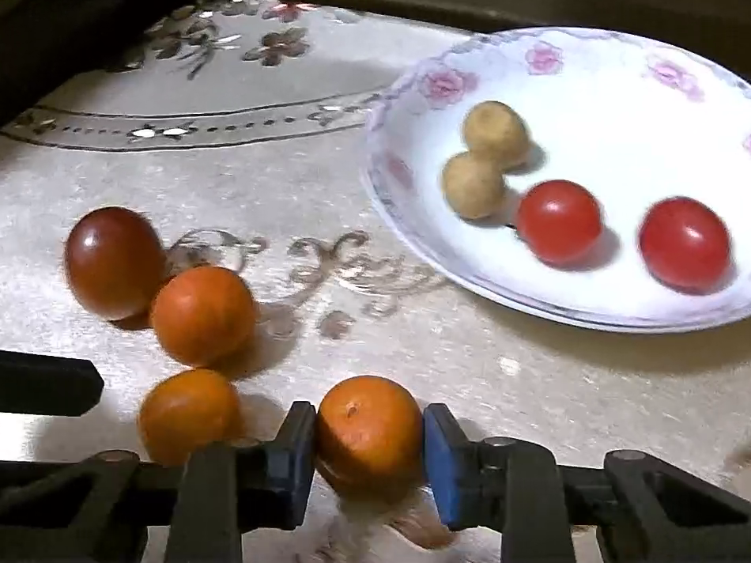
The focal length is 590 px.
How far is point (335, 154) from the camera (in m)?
0.262
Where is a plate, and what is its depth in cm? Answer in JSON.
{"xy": [637, 119], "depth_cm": 24.0}
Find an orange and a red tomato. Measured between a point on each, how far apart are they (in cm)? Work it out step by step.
Orange: pixel (202, 312), depth ≈ 17.2 cm
Red tomato: pixel (685, 244), depth ≈ 16.6 cm
Gap across the image ≈ 15.1 cm
Depth gap = 17.2 − 16.6 = 0.6 cm
Distance = √(gap across the image² + depth gap²) = √(15.1² + 0.6²) = 15.1 cm
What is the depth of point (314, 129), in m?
0.277
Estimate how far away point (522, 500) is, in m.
0.076
